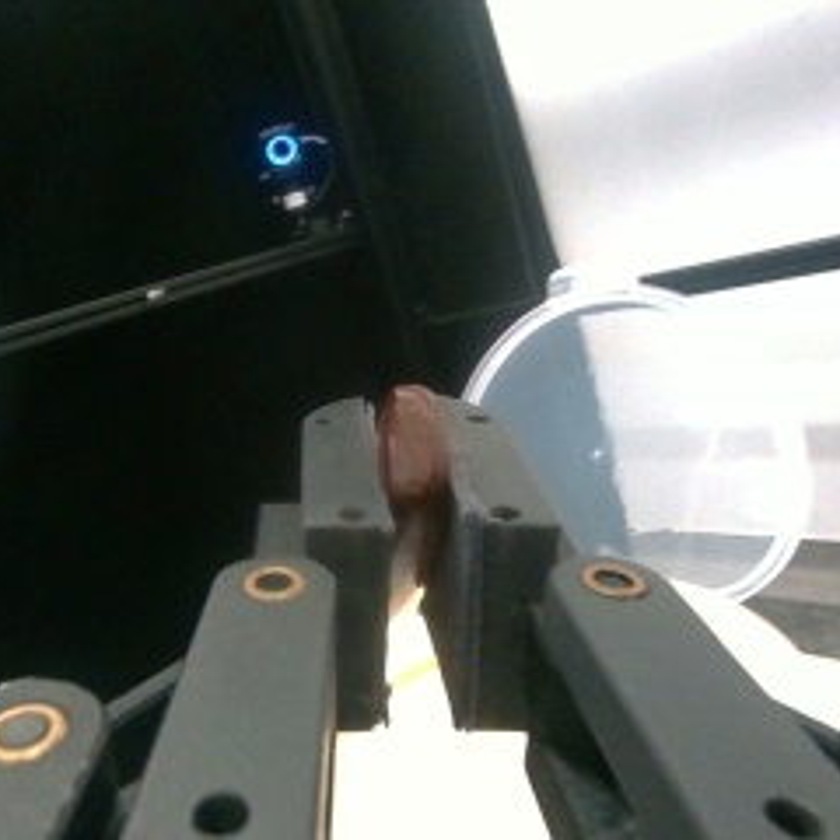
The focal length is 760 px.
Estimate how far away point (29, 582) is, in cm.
122.7
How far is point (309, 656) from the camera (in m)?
0.062
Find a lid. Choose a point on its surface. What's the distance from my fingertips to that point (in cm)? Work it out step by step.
Where the fingertips would meet: pixel (388, 463), depth: about 11.2 cm
Lid: pixel (624, 383), depth: about 31.2 cm
Ahead = object depth - fingertip depth = 31.2 - 11.2 = 20.0 cm
Right of the fingertips: about 11.3 cm
Down from the fingertips: about -2.1 cm
Total distance = sqrt(ahead^2 + right^2 + down^2) = sqrt(20.0^2 + 11.3^2 + (-2.1)^2) = 23.1 cm
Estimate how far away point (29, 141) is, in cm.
123.4
